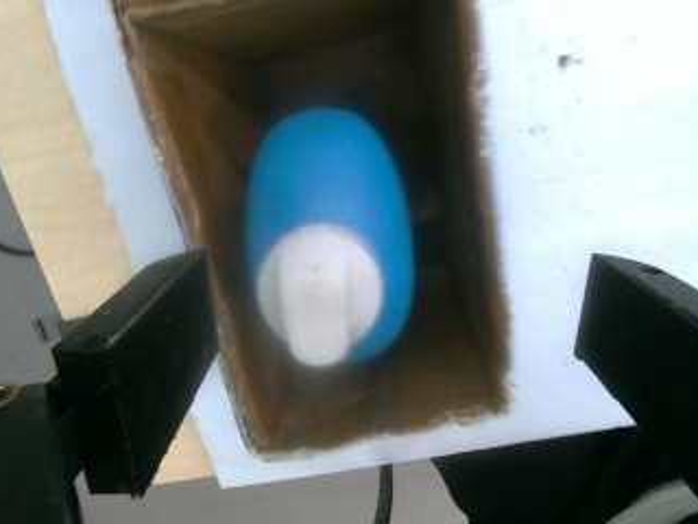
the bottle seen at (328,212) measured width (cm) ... 5
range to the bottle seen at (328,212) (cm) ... 13
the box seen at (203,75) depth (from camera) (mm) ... 186
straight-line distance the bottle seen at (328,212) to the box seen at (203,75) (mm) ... 96
